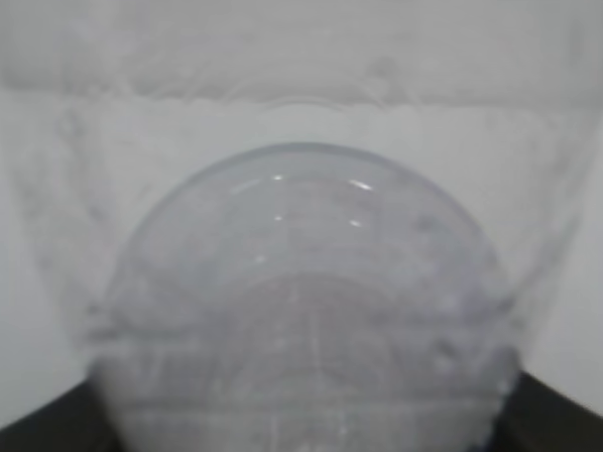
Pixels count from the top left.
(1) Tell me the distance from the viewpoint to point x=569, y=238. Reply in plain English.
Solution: From where the picture was taken, point x=569, y=238 is about 9.5 inches away.
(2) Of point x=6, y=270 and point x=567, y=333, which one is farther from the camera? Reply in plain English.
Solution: Between point x=567, y=333 and point x=6, y=270, the greater distance from the camera belongs to point x=6, y=270.
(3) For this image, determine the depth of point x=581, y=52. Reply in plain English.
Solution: Measured from the camera, point x=581, y=52 is 12.3 inches away.
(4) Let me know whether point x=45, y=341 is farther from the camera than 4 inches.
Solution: yes
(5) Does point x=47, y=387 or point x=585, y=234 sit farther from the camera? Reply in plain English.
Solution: Out of point x=47, y=387 and point x=585, y=234, the one further from the camera is point x=585, y=234.
